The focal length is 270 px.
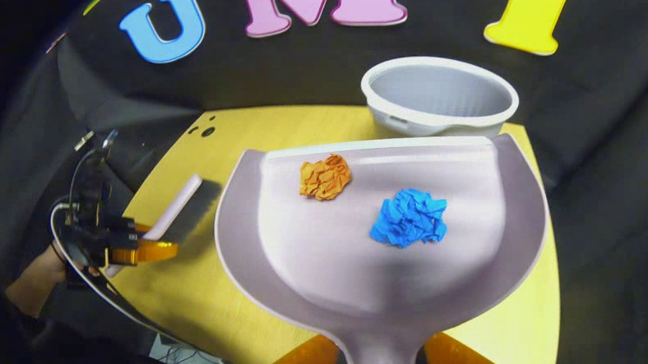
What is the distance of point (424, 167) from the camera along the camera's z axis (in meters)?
0.19

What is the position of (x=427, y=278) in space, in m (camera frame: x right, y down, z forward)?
(0.063, 0.068, 0.144)

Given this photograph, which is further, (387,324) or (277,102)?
(277,102)

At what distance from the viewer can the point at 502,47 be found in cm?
36.7

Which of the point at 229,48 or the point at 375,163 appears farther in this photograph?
the point at 229,48

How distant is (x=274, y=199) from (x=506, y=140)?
0.19 metres

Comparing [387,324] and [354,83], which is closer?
[387,324]

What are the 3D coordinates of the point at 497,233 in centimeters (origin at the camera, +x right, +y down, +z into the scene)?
(11.4, 3.7, 14.3)

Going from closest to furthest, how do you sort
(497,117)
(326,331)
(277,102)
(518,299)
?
(326,331)
(497,117)
(518,299)
(277,102)

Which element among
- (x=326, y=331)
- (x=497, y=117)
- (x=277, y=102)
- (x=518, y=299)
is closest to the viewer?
(x=326, y=331)

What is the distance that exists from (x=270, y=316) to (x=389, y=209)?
13.50 inches

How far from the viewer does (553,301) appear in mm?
270

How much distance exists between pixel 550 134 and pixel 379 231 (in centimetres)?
67.0

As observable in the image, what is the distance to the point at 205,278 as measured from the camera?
0.46 metres

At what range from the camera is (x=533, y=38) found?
308 mm

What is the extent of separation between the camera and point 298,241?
0.614 feet

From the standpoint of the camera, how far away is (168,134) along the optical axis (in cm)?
88.8

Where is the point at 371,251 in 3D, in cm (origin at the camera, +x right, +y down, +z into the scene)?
(3.1, 5.2, 16.7)

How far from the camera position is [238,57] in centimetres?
58.2

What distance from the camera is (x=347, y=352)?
9.4 centimetres

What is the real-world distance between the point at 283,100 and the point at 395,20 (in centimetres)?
40.7

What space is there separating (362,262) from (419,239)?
0.139 feet

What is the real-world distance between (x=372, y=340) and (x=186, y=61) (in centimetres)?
80.5
